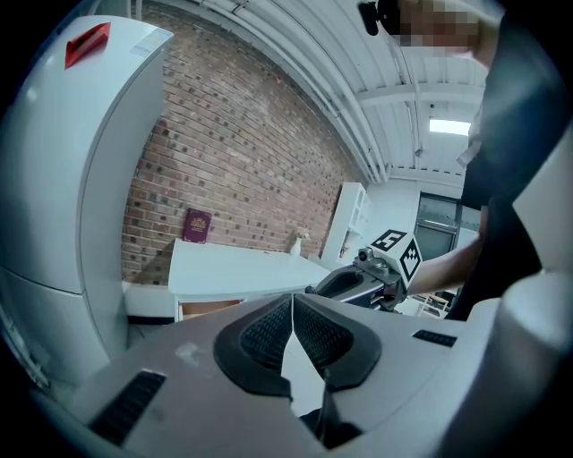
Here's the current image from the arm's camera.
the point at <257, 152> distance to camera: 1.01 m.
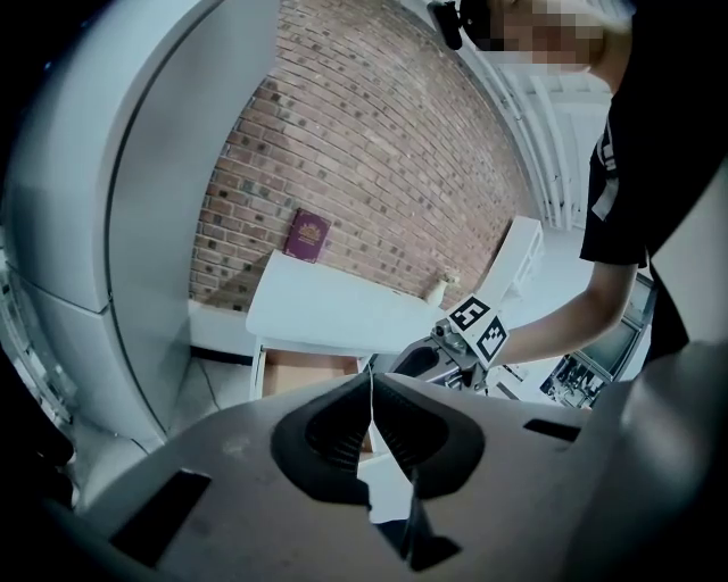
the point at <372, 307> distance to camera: 0.67 m.
